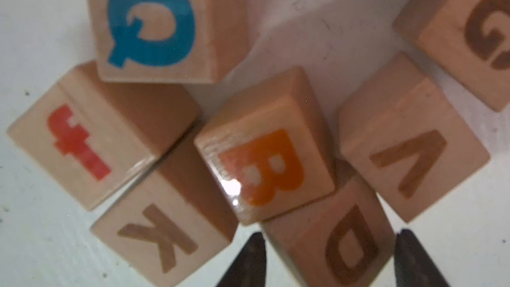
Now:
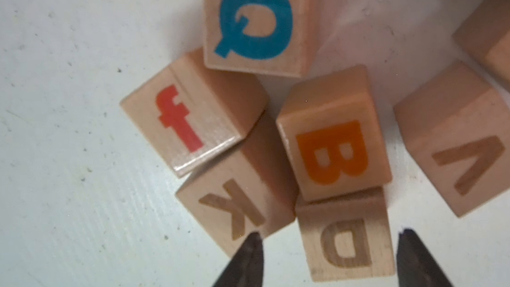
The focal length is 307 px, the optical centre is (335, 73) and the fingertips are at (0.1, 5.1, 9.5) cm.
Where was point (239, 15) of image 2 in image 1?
[131, 17]
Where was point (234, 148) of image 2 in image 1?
[151, 170]
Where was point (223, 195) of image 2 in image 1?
[146, 224]
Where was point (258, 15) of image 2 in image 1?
[153, 15]
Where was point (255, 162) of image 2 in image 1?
[179, 183]
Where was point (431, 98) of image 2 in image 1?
[370, 95]
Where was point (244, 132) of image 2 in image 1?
[159, 152]
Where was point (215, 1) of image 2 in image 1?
[100, 2]
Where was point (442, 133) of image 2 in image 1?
[378, 132]
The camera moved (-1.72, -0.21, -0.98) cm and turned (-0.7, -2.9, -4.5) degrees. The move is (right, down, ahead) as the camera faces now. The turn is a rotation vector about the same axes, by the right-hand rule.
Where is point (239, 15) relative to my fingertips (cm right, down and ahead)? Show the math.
In image 1: (131, 17)
Lens distortion: small
With the camera's turn undone = (131, 17) rotated by (0.7, 2.9, 4.5) degrees = (157, 0)
Shift in x = 157 - 239 = -82 px
Pixels from centre = 157 - 335 = -178 px
Depth = (focal length * move right - pixels from centre * move ahead) / shift = (307 * (-1.72) - (-178) * (-0.98)) / (-82) = (-528.04 - 174.44) / (-82) = -702.48 / (-82) = 8.6 cm
Right of the camera = (x - centre x) * depth / focal length = (239 - 335) * 8.6 / 307 = -2.7 cm
Down from the camera = (y - centre y) * depth / focal length = (15 - 73) * 8.6 / 307 = -1.6 cm
From the fingertips = (right, down, depth) - fingertips = (-2.7, -1.6, 8.6) - (0.1, 5.1, 9.5) = (-2.8, -6.7, -0.9) cm
Is that point where the fingertips would close? no
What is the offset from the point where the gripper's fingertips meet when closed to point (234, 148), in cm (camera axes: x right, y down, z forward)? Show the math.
In image 1: (151, 170)
Lens distortion: small
With the camera's turn undone = (151, 170) rotated by (0.7, 2.9, 4.5) degrees = (166, 150)
Shift in x = 166 - 234 = -68 px
Pixels from centre = 166 - 335 = -169 px
Depth = (focal length * move right - pixels from centre * move ahead) / shift = (307 * (-1.72) - (-169) * (-0.98)) / (-68) = (-528.04 - 165.62) / (-68) = -693.66 / (-68) = 10.2 cm
Right of the camera ~ -3.3 cm
Down from the camera ~ 2.3 cm
From the fingertips = (right, down, depth) - fingertips = (-3.3, 2.3, 10.2) - (0.1, 5.1, 9.5) = (-3.4, -2.8, 0.7) cm
Is that point where the fingertips would close? no
